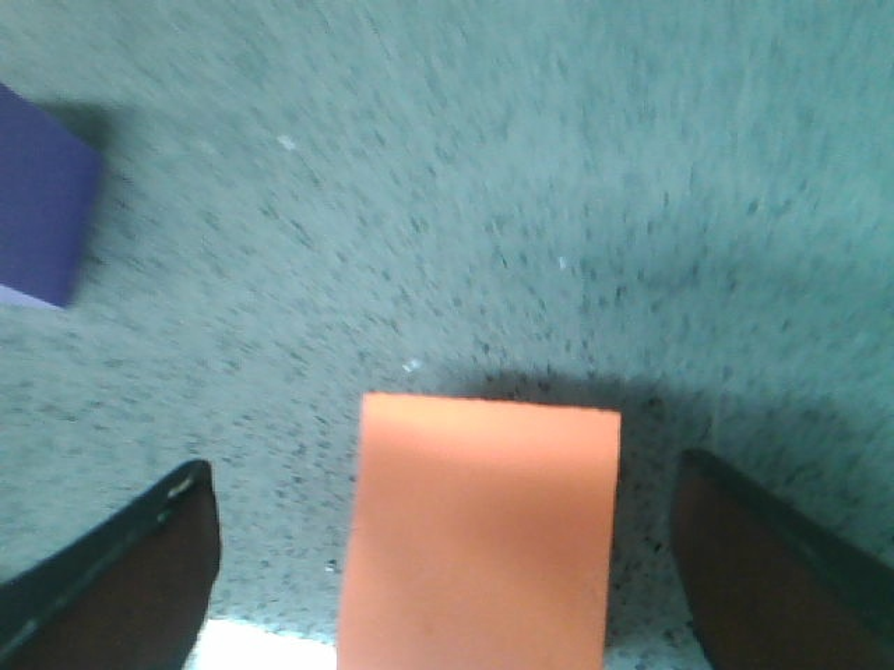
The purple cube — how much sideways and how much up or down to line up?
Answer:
left: 13.6 centimetres and up: 3.5 centimetres
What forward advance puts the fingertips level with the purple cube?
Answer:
roughly 13.8 centimetres
